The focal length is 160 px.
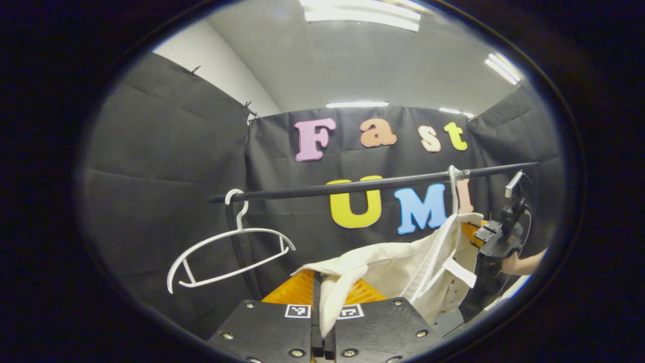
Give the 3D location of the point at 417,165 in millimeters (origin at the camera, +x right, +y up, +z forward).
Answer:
(657, 144, 954)

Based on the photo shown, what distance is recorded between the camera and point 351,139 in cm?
104.6

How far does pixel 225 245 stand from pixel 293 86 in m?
2.530

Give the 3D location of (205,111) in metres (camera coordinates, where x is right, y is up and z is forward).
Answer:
(-0.681, 0.482, 0.668)

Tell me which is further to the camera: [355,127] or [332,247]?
[355,127]

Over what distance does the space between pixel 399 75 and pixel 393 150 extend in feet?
5.702

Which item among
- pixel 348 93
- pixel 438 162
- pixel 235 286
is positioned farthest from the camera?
pixel 348 93

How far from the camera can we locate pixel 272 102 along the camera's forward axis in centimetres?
233.1

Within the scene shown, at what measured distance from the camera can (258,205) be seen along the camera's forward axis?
3.085ft

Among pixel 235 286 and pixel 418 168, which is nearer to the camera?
pixel 235 286

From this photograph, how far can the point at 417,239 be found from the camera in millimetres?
823

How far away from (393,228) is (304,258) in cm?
56.1

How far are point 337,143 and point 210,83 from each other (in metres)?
1.010

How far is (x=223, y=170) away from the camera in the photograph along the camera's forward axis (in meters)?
0.863

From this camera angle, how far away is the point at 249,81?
4.551 feet

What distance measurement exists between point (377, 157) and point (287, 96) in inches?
87.10

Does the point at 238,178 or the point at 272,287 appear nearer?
the point at 272,287

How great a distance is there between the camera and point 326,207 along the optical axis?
92.0 cm

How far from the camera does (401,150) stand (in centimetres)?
98.8

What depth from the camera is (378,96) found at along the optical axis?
2.206m

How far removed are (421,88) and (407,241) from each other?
252.1 centimetres

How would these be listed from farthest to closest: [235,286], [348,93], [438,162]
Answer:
[348,93] > [438,162] > [235,286]

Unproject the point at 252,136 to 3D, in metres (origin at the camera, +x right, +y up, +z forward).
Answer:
(-0.548, 0.427, 1.150)
